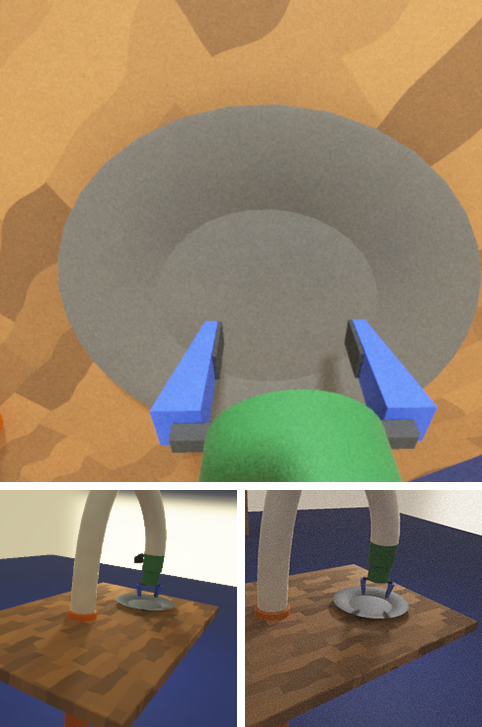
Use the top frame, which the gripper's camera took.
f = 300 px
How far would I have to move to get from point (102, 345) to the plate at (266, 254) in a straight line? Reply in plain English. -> Just about 0.114 m.
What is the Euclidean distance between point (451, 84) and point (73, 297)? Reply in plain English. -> My estimate is 0.205 m.
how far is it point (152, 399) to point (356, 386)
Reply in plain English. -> Looks like 0.136 m.
